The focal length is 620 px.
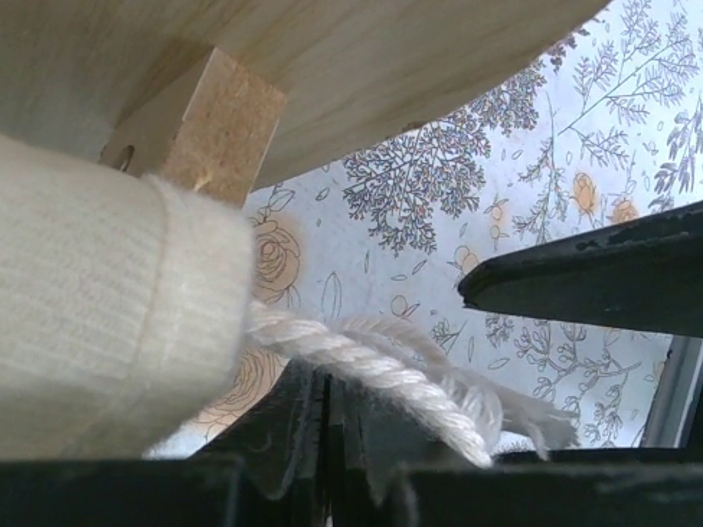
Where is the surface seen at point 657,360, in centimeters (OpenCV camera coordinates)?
(17.5, 5.6, 35.4)

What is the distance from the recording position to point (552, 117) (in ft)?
1.032

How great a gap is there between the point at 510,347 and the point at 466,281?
18.0 cm

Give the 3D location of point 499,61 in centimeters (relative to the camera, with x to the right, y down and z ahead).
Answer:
(1.7, -2.4, 7.3)

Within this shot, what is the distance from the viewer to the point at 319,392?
105 millimetres

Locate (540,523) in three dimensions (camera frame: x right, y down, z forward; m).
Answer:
(0.010, 0.013, 0.031)

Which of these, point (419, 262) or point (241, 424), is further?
point (419, 262)

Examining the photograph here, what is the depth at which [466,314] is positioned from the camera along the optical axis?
0.273 meters

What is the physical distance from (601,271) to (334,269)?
139mm

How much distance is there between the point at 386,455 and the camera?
0.079m

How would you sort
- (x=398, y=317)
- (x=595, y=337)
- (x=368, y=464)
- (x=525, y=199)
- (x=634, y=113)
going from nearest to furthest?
(x=368, y=464) → (x=398, y=317) → (x=525, y=199) → (x=595, y=337) → (x=634, y=113)

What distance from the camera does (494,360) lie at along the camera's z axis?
0.281 m

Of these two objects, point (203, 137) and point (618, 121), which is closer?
point (203, 137)

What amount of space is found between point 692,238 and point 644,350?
27.4 cm

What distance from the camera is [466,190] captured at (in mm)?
278

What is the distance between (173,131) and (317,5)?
2.6 centimetres

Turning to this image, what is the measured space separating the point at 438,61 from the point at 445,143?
203 mm

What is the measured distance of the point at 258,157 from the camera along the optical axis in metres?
0.086

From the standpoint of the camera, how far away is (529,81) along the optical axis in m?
0.307

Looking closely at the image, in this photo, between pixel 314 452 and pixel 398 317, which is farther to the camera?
pixel 398 317

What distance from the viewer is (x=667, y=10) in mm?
383

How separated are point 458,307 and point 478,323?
0.047 feet

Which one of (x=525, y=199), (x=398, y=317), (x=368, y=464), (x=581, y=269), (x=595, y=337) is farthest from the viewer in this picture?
(x=595, y=337)
